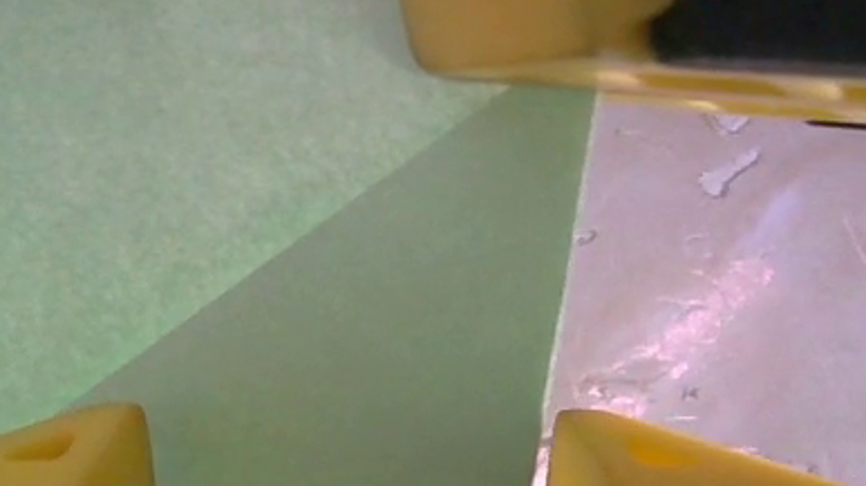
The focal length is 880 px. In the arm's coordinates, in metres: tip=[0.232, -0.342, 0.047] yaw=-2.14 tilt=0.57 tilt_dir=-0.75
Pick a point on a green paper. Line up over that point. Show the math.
Green paper: at (345, 413)
Going straight down, the gripper lands at: (347, 444)
Gap right in the picture ~ -0.001 m
Gap up in the picture ~ 0.003 m
Picture right, in the arm's axes = (cos(yaw), sin(yaw)) = (cos(-2.14), sin(-2.14)) = (-0.539, -0.842)
Picture up, in the arm's axes = (-sin(yaw), cos(yaw)) = (0.842, -0.539)
Move = gap right * picture right + gap up * picture up = -0.001 * (-0.539, -0.842) + 0.003 * (0.842, -0.539) = (0.003, -0.001) m
Goal = tip + move = (0.232, -0.342) + (0.003, -0.001) = (0.235, -0.343) m
Length of the move = sqrt(0.003**2 + (-0.001)**2) = 0.003 m
Already lined up (within 0.02 m)? 0.003 < 0.02, so yes
